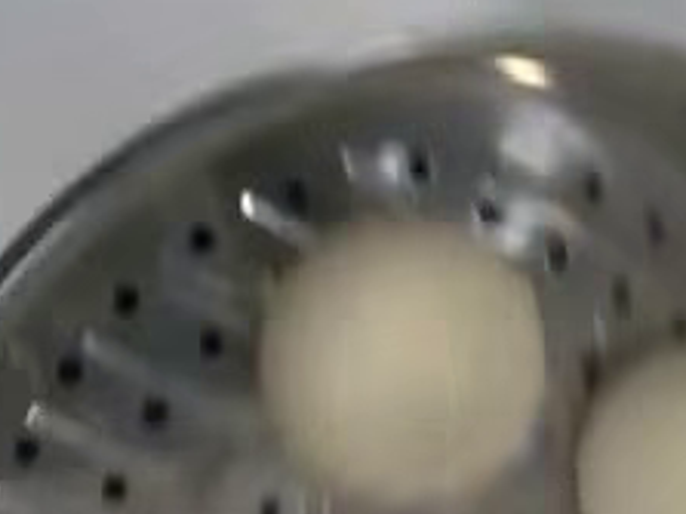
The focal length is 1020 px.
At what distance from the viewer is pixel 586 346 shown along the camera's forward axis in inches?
11.90

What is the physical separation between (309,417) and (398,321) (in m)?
0.03

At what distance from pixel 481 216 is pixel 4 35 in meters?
0.21

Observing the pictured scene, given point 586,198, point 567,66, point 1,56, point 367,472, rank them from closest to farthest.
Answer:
point 567,66, point 367,472, point 586,198, point 1,56

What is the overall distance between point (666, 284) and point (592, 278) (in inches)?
0.99

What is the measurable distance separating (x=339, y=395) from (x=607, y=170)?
0.362 feet

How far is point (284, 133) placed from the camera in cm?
27.0

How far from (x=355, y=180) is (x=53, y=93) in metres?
0.17

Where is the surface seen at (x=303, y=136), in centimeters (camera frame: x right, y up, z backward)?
(-1.1, 3.2, -27.2)

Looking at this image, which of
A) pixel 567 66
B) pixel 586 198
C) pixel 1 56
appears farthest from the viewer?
pixel 1 56

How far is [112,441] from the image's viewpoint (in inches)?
10.41

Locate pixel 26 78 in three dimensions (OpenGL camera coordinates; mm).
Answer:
(-123, 69, -399)

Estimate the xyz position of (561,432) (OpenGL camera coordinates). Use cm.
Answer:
(6.6, -5.3, -30.2)

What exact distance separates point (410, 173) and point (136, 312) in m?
0.08

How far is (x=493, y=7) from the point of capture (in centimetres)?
45.2

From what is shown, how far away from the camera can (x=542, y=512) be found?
0.30 metres

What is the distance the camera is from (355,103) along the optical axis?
27.5 centimetres

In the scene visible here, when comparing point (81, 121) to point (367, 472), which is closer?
point (367, 472)

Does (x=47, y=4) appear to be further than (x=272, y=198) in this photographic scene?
Yes

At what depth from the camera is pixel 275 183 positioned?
0.889 feet

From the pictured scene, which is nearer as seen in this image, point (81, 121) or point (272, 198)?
point (272, 198)

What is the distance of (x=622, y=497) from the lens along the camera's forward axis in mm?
285

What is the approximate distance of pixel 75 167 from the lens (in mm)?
406
